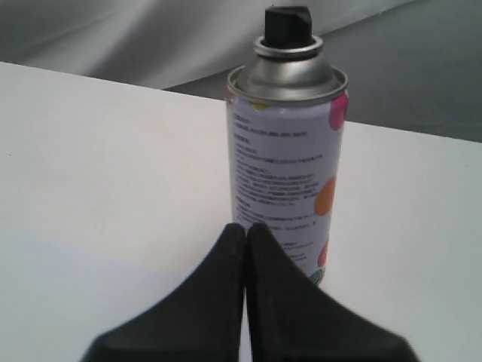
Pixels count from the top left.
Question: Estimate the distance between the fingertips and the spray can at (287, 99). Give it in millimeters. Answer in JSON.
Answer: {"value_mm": 75}

